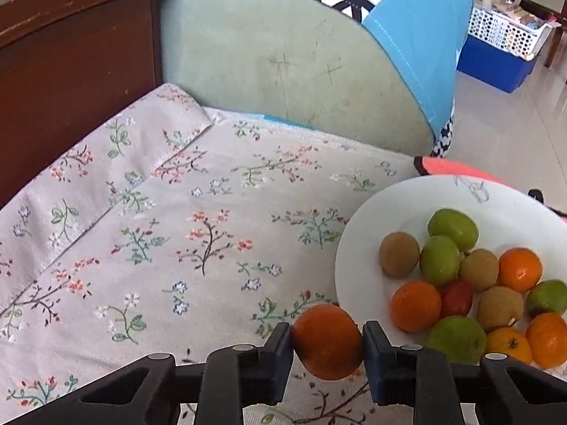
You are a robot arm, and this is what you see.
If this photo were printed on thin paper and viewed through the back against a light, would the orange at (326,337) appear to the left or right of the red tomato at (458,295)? right
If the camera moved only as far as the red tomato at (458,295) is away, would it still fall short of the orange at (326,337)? no
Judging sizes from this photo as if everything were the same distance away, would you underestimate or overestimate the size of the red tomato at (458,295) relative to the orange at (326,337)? underestimate
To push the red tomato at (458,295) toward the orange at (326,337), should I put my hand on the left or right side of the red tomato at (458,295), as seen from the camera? right
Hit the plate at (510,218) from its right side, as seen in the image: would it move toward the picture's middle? yes
